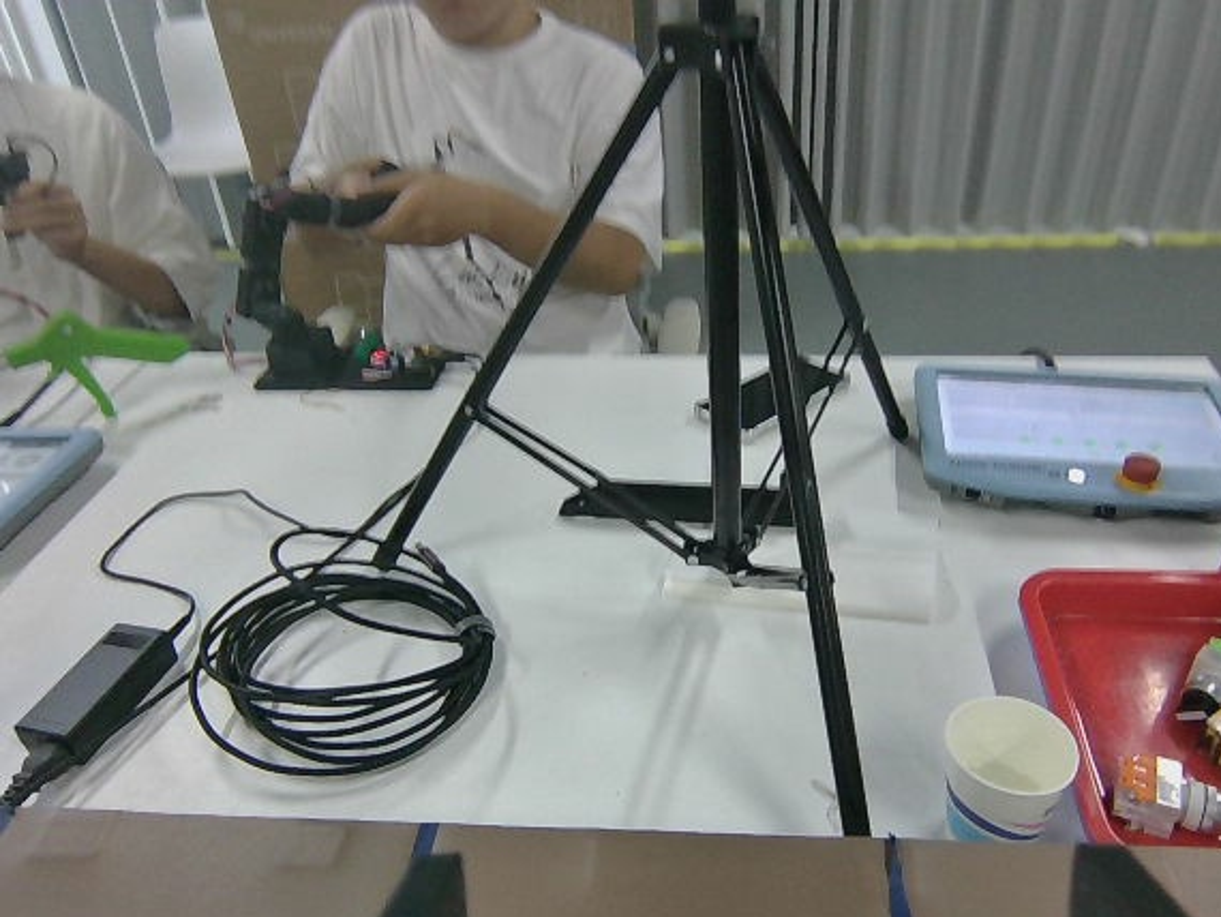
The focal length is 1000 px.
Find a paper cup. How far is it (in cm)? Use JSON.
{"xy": [1012, 774], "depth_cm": 53.8}
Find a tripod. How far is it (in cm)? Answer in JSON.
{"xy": [729, 322], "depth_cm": 64.5}
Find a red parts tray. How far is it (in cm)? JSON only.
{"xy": [1168, 645], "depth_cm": 71.0}
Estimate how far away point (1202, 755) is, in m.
0.627
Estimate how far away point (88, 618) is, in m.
0.788
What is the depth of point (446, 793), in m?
0.640
